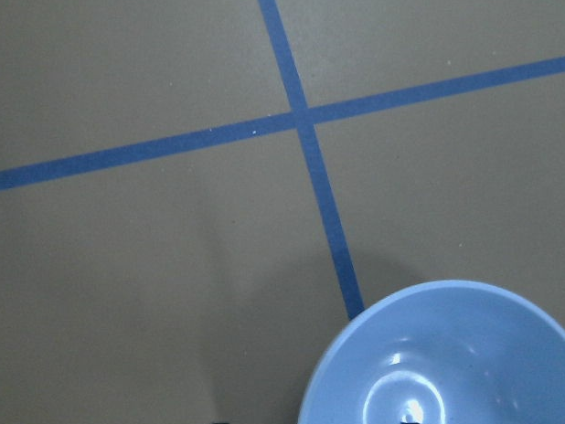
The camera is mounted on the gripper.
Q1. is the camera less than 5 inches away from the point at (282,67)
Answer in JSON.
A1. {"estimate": false}

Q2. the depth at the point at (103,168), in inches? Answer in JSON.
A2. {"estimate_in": 8.6}

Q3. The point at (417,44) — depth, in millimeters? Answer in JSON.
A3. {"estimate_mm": 256}

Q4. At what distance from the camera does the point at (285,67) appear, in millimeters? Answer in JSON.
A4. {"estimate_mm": 242}

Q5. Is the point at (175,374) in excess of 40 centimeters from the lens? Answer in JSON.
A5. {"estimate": false}

